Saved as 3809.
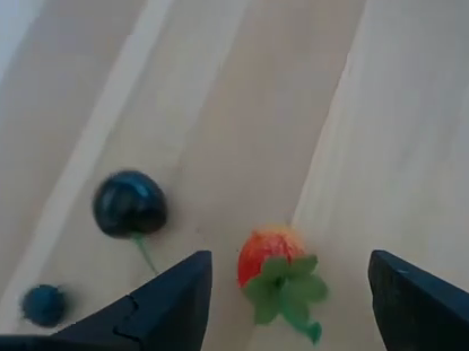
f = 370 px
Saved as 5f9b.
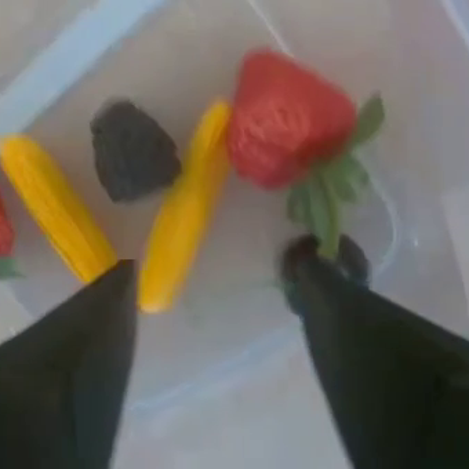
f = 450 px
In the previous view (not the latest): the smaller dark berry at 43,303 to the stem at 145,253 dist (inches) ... 1.5
